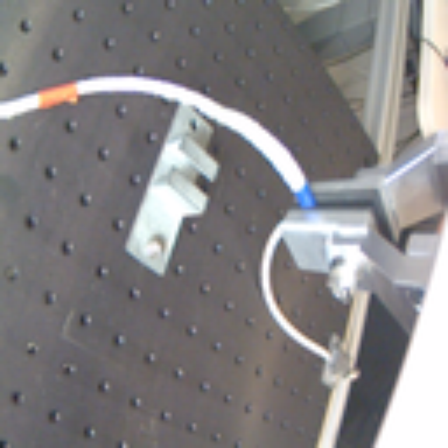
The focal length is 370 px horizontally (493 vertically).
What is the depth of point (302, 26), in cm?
88.0
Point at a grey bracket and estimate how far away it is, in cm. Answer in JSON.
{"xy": [173, 194], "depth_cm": 22.4}
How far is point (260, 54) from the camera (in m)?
0.30
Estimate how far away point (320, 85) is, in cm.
34.8
